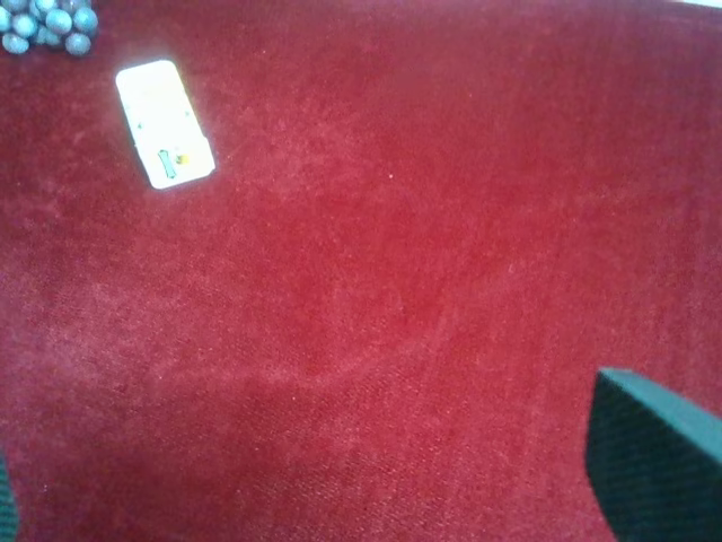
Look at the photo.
**Tell me the distance between the camera and the spot at (337, 255). Give it in mm.**
427

**What's the as-the-crow-flies distance from the spot at (424, 54) to the spot at (687, 483), in mm?**
478

**Which is farther away in this picture, the spot at (687, 483) or the spot at (457, 343)?**
spot at (457, 343)

